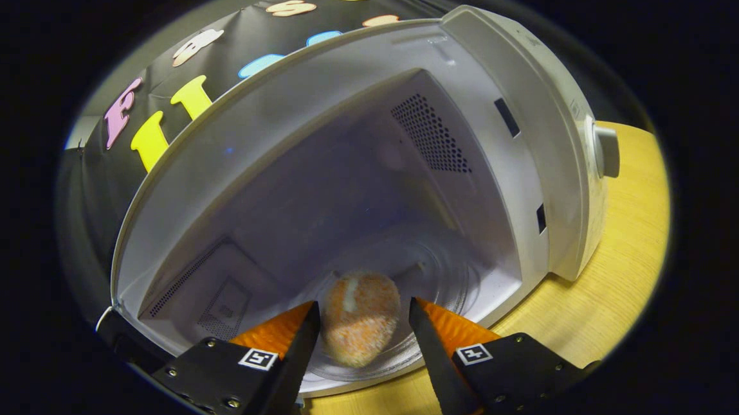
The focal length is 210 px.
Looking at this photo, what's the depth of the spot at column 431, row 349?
around 7.8cm
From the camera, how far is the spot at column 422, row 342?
around 9.2cm
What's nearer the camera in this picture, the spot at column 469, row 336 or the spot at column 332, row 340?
the spot at column 469, row 336
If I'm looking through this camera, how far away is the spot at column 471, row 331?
around 7.8cm
